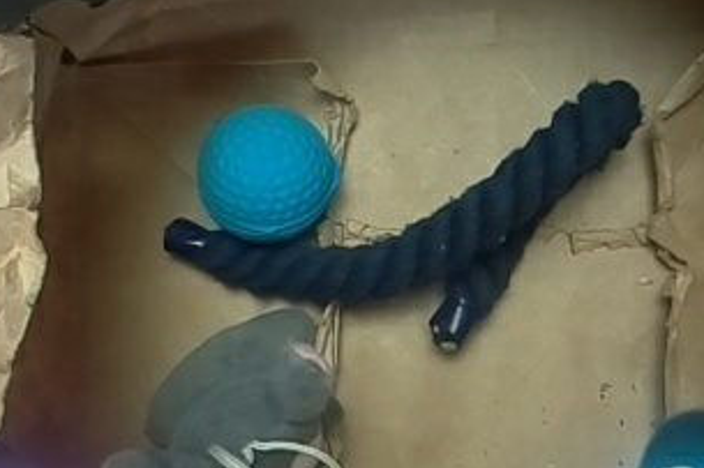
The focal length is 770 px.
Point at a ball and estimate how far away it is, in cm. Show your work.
Location: (271, 167)
Opposite edges: (199, 174), (340, 174)
Span in pixels = 340 - 199 = 141 px
Real span ≈ 4.2 cm
Depth = focal length × real span / span in pixels = 770 × 4.2 / 141 = 22.9 cm
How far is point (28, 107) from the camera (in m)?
0.158
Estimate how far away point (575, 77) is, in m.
0.244
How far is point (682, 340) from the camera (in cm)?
23.1
